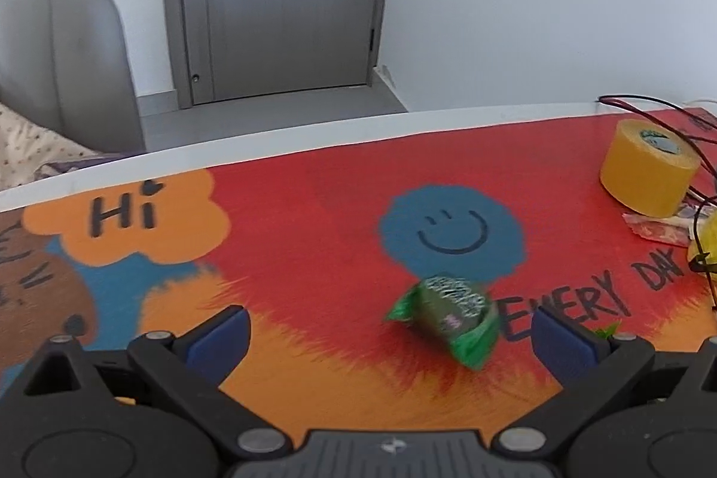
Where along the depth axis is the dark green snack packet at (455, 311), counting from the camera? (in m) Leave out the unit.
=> 0.195
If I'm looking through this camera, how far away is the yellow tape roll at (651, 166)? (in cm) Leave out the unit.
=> 29.8
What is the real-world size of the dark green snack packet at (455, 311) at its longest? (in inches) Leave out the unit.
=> 1.9
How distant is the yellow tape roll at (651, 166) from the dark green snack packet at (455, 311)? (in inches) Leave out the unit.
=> 8.4
